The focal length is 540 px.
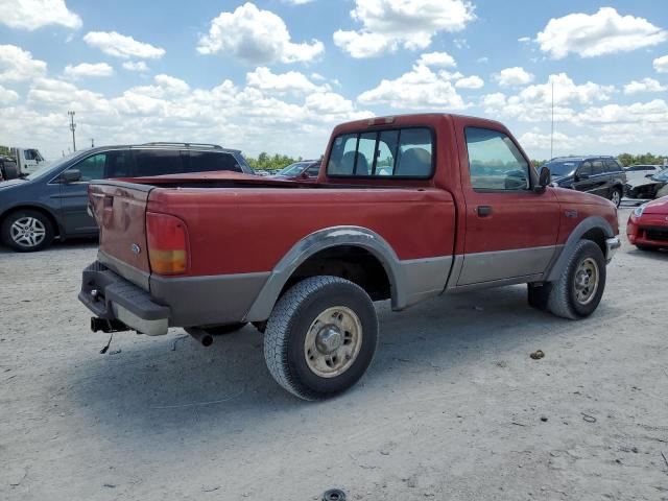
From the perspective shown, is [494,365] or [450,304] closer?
[494,365]

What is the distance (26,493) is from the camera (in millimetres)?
2484

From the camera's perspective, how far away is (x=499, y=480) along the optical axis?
8.43 feet

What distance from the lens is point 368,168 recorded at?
477 centimetres

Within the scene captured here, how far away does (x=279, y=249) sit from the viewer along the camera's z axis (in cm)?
314

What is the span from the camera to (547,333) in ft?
15.8

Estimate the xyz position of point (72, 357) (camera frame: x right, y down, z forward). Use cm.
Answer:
(-200, 82, 416)

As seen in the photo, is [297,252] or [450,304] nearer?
[297,252]

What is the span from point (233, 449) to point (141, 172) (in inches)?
294

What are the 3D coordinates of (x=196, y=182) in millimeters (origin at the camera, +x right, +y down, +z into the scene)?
(-1189, -592, 4707)

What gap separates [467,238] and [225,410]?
83.7 inches

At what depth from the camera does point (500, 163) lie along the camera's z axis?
4.51m

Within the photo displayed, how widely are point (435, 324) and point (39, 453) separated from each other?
11.2 ft

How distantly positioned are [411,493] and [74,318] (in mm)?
3903

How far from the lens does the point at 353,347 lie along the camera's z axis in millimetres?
3516

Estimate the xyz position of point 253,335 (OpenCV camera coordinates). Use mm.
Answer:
(-694, 730, 4664)

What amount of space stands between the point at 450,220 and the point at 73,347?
3144 mm

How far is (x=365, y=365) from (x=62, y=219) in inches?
290

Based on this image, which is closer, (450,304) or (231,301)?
(231,301)

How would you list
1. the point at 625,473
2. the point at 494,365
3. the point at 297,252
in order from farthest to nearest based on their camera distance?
the point at 494,365, the point at 297,252, the point at 625,473

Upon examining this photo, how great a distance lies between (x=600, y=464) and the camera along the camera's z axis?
270cm

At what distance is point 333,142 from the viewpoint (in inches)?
206

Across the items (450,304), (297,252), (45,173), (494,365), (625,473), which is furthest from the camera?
(45,173)
